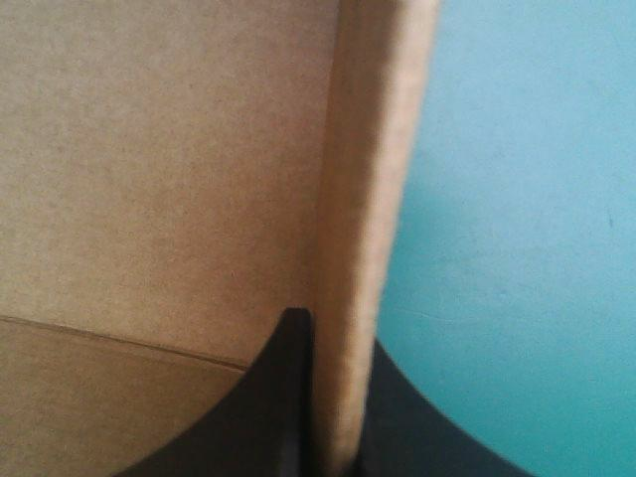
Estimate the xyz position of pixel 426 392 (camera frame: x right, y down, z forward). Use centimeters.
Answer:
(4.6, 7.4, 20.6)

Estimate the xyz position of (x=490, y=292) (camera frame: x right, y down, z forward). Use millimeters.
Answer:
(69, 31, 196)

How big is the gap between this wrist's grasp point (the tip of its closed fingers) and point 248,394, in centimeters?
4.3

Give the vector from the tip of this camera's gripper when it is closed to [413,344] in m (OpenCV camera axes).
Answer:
(0.039, 0.021, 0.080)

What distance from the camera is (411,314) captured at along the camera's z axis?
201mm

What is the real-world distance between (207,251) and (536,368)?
138mm

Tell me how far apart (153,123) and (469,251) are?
128 mm

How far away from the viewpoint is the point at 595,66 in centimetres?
17.8

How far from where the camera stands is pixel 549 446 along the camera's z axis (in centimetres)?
20.5

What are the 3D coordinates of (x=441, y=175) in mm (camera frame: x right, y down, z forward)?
(48, -15, 190)

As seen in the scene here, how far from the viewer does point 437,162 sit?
0.189m

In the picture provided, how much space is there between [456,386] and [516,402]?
0.081 feet

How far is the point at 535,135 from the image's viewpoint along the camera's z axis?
184 mm

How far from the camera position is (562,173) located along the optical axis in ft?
0.606

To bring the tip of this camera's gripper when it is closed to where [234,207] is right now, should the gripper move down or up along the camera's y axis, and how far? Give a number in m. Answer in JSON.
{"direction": "up", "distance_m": 0.035}

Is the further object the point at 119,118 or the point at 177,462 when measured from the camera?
the point at 119,118

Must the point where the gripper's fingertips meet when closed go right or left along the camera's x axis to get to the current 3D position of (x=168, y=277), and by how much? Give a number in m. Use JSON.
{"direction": "left", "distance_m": 0.056}

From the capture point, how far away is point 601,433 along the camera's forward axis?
0.662 feet

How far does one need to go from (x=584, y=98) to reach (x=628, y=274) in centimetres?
6.9

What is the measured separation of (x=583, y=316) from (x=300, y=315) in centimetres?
13.5

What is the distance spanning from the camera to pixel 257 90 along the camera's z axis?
16.8 cm

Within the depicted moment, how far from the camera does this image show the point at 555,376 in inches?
7.84

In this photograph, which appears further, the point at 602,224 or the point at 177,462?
the point at 602,224

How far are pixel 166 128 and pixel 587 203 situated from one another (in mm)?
157
